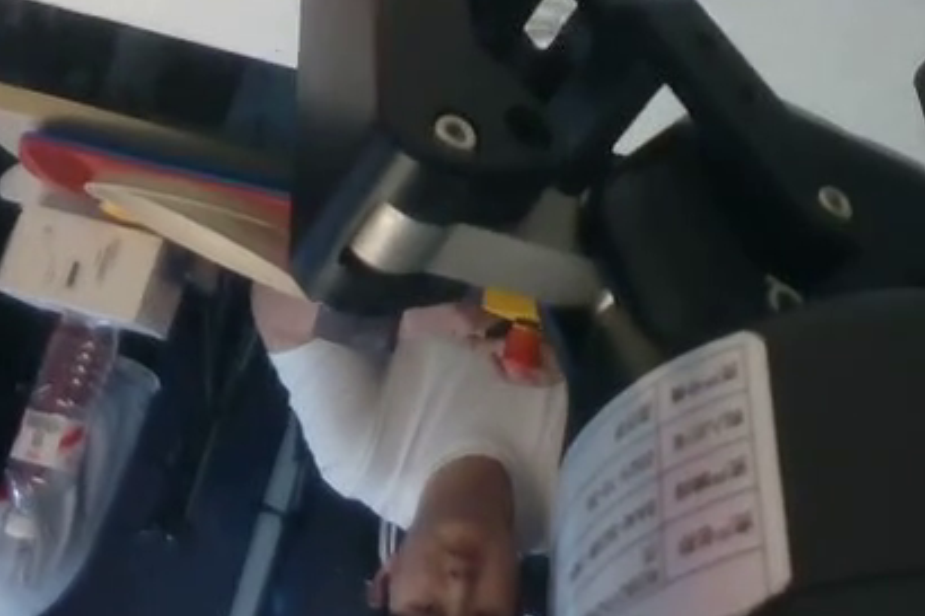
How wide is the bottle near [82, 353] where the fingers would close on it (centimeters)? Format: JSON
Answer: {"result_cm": 6.2}
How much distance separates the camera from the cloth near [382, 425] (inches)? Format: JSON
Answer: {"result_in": 73.0}
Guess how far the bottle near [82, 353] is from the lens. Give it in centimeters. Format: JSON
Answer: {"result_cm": 143.6}
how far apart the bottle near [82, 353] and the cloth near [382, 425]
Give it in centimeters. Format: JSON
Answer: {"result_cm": 51.3}
